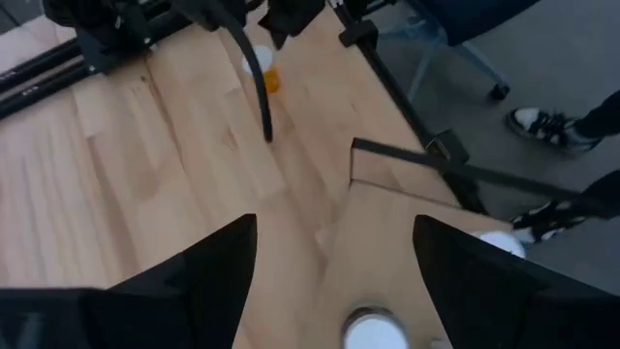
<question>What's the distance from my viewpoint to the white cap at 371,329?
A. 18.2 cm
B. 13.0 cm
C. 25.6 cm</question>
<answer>C</answer>
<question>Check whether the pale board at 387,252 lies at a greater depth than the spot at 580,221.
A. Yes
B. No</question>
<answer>B</answer>
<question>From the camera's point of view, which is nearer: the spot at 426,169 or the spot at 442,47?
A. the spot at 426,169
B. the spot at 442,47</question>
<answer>A</answer>
